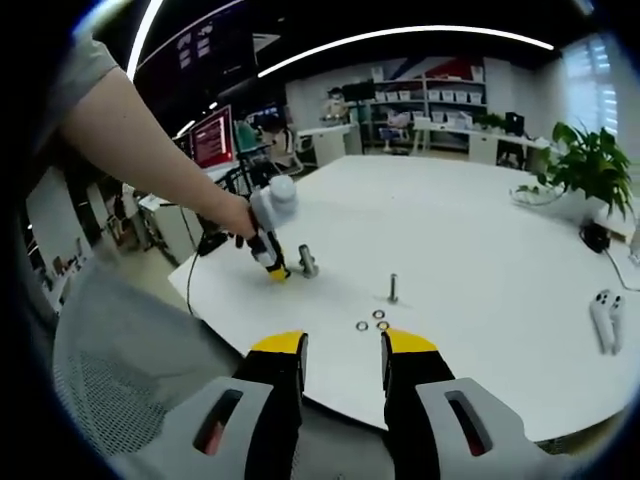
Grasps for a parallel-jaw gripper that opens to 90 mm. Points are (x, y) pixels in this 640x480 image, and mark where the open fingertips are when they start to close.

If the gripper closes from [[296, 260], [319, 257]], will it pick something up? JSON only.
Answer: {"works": true}

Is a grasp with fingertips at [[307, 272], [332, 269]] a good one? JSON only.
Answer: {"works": false, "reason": "misses"}

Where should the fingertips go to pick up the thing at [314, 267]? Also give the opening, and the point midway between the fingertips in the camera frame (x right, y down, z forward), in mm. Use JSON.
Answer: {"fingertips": [[297, 261], [317, 258]], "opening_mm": 40, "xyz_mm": [-55, 39, 399]}

